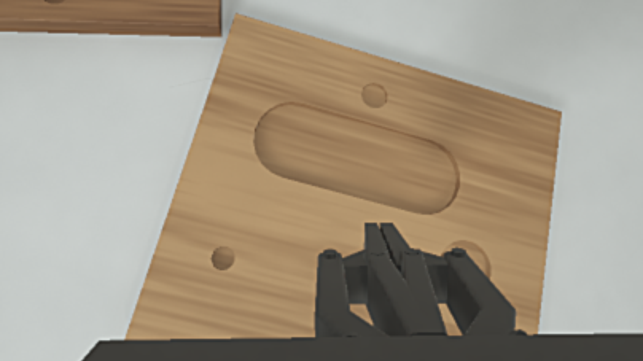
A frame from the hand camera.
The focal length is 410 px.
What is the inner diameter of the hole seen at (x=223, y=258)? 1 centimeter
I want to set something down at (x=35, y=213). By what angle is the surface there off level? 0°
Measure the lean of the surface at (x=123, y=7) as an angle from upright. 90°
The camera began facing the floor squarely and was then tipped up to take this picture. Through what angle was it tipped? 11°
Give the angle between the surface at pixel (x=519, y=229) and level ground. 0°
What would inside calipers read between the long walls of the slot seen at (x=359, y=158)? 4 centimeters
